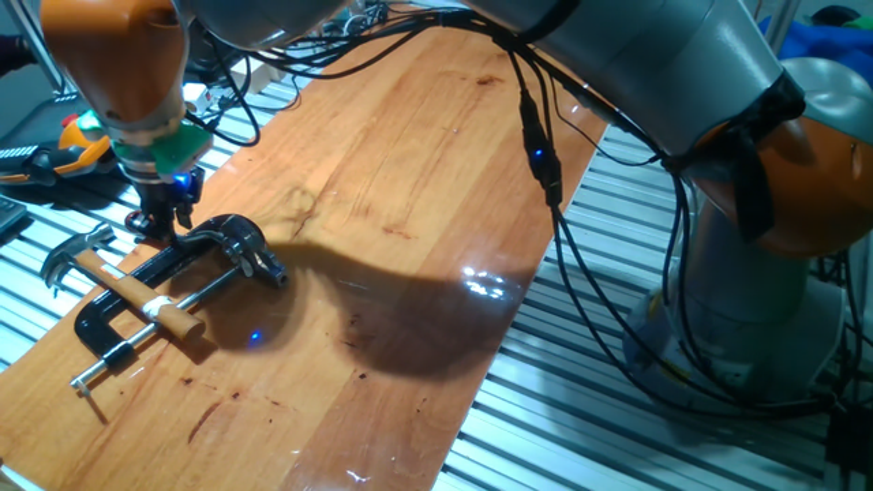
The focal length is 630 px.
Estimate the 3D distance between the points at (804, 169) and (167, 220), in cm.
77.6
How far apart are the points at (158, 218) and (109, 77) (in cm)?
30.6
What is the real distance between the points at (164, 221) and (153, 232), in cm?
2.1
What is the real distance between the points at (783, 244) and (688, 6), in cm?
20.5
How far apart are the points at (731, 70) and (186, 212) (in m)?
0.763
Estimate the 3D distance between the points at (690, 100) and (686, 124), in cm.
2.1
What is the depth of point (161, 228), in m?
0.900
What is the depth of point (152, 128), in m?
0.711
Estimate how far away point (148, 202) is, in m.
0.839
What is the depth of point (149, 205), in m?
0.844
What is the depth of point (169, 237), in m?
0.928
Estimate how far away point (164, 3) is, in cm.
63.0
